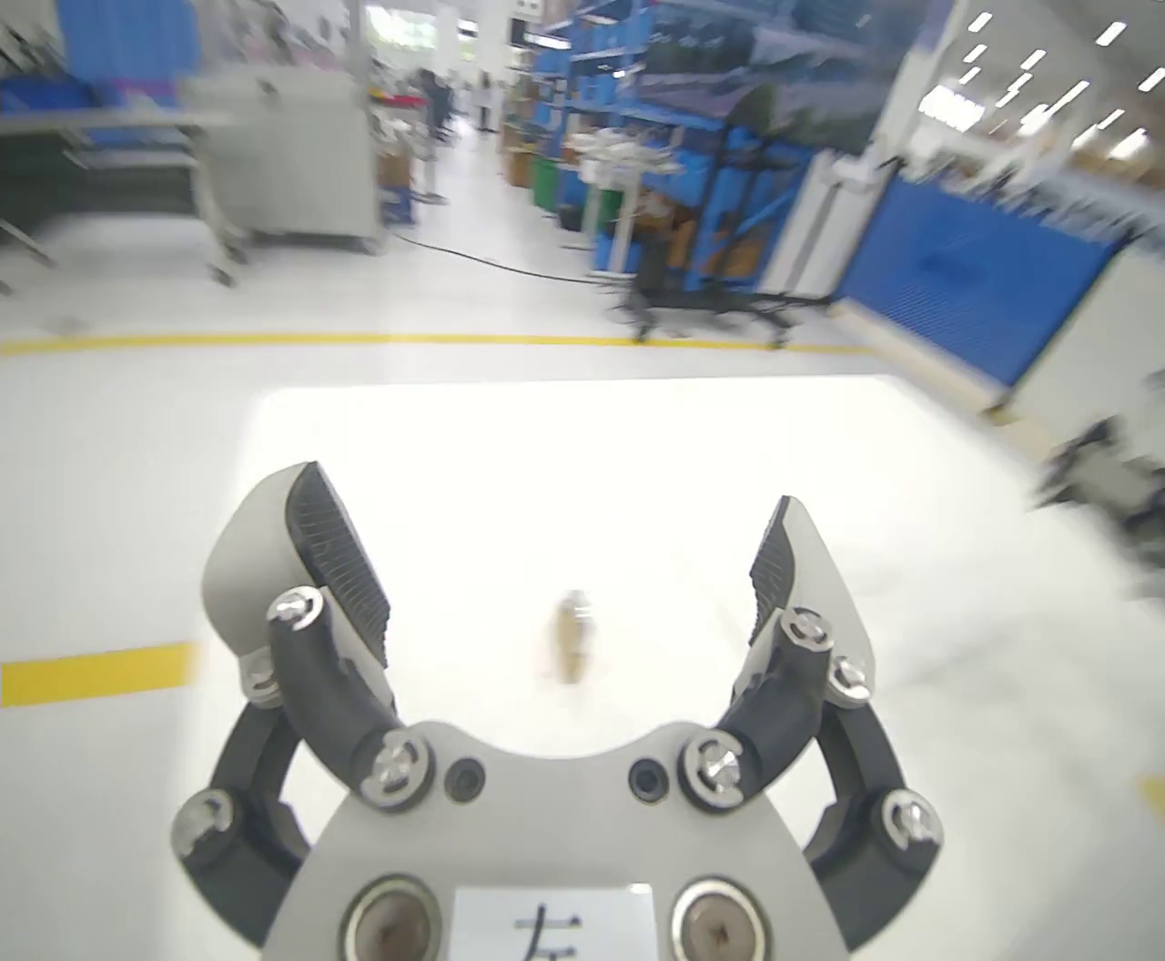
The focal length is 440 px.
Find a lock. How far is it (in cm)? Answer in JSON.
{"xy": [571, 638], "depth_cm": 28.0}
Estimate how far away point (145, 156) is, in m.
1.896
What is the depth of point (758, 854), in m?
0.053
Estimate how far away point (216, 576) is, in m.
0.086
